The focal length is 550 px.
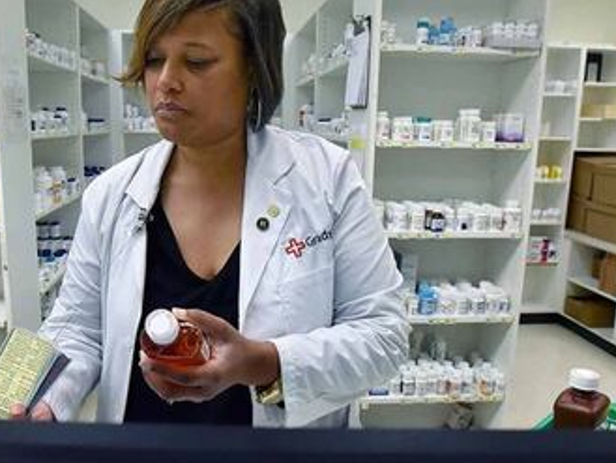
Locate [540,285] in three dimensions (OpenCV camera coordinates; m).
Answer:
(2.08, 0.49, 5.31)

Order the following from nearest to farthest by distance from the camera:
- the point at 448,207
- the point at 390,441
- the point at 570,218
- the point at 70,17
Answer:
1. the point at 390,441
2. the point at 448,207
3. the point at 70,17
4. the point at 570,218

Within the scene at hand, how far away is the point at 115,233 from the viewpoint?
103 centimetres

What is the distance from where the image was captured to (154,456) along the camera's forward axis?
0.29 m

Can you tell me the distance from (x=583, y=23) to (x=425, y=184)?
376 cm

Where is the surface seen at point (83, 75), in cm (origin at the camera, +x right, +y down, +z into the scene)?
(-157, -108, 364)

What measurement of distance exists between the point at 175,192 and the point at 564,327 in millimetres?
4961

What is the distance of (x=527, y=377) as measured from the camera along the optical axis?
409 centimetres

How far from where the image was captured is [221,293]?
996mm

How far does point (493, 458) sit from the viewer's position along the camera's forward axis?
314mm

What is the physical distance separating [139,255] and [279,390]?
1.18ft

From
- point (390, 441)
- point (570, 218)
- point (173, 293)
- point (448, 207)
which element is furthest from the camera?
point (570, 218)

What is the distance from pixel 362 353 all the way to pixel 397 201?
6.62 feet

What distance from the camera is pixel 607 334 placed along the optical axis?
478 cm

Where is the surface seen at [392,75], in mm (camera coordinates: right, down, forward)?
(409, -776, 2800)

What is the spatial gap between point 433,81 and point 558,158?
2.72m

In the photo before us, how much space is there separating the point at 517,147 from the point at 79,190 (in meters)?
2.63

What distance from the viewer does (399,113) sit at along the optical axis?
2855mm

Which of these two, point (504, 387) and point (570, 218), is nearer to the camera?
point (504, 387)

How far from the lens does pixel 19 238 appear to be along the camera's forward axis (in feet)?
7.78

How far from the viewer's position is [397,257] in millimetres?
2848

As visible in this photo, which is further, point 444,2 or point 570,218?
point 570,218
